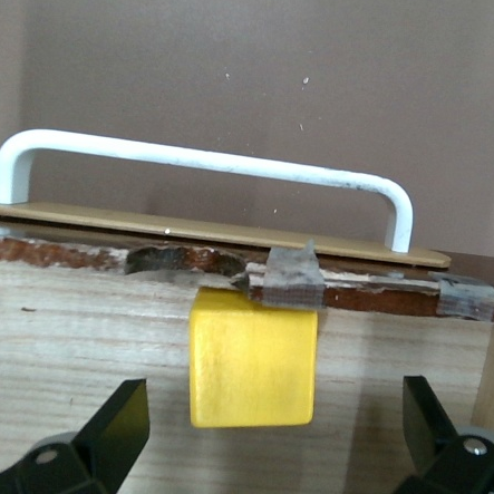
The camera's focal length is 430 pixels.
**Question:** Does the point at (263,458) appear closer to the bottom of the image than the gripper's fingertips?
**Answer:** yes

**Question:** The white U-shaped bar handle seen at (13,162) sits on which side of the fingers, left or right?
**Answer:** left

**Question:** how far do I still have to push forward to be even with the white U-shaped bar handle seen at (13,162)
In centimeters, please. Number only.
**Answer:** 0.9

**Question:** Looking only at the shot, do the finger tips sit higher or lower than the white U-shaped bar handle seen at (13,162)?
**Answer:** lower

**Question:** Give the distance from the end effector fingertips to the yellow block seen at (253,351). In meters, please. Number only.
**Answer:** 0.016

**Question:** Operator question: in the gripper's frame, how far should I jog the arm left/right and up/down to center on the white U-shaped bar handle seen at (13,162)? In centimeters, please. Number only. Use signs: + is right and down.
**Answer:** -9.9, -8.4

